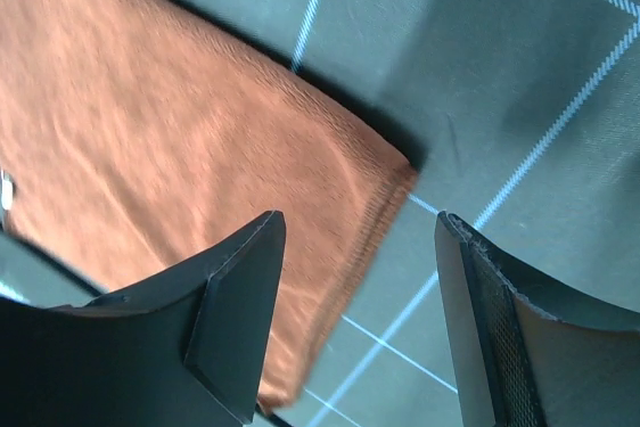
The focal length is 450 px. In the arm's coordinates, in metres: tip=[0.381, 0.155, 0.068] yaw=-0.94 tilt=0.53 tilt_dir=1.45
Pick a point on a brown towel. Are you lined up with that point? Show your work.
Brown towel: pixel (153, 132)
Where the gripper would land: (405, 155)
Gap right in the picture ≈ -0.149 m
Gap up in the picture ≈ -0.019 m (measured parallel to the ground, though from here the point appears above the landing spot)
Picture right, in the arm's axes = (cos(yaw), sin(yaw)) = (cos(-0.94), sin(-0.94)) = (0.590, -0.808)
Picture up, in the arm's axes = (-sin(yaw), cos(yaw)) = (0.808, 0.590)
Move = gap right · picture right + gap up · picture up = -0.149 · (0.590, -0.808) + (-0.019) · (0.808, 0.590) = (-0.103, 0.109) m
Target = tip + move = (0.381, 0.155) + (-0.103, 0.109) = (0.278, 0.264) m
Length of the move = √((-0.103)² + 0.109²) = 0.150 m
Lined up (within 0.02 m)? 0.150 ≥ 0.02, so no
